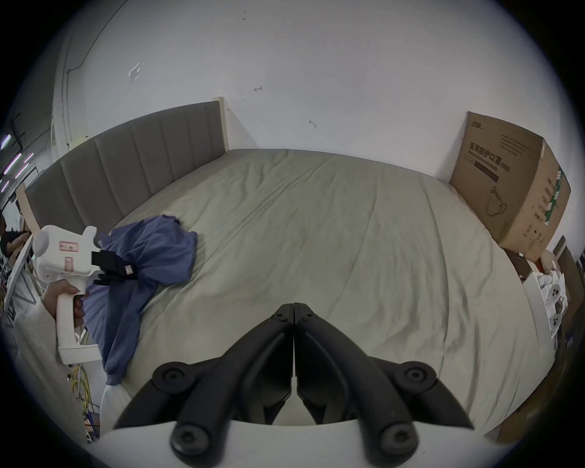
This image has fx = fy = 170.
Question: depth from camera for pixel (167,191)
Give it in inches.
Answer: Maybe 23.6 inches.

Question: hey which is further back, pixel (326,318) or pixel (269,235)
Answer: That would be pixel (269,235).

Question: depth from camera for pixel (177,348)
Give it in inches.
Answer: Depth: 7.4 inches.

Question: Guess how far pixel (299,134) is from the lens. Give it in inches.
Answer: Maybe 36.0 inches.

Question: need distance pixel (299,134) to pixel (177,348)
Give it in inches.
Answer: Roughly 42.5 inches in a straight line.

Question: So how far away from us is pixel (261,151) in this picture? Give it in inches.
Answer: 36.7 inches from the camera.

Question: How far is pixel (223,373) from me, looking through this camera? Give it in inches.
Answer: Pixel (223,373) sits about 1.8 inches away.

